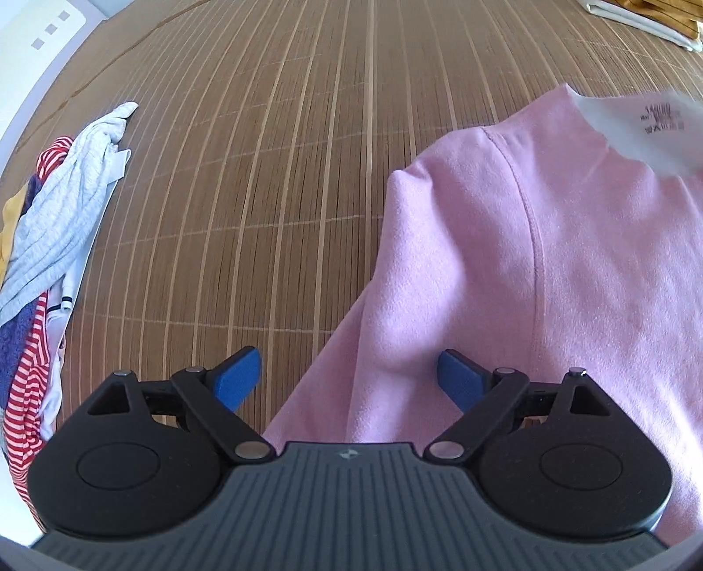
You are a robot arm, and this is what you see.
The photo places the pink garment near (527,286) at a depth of 5.5 inches.
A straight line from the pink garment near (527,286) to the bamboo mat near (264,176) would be 7.2 inches long.
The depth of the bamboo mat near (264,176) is 8.6 inches.
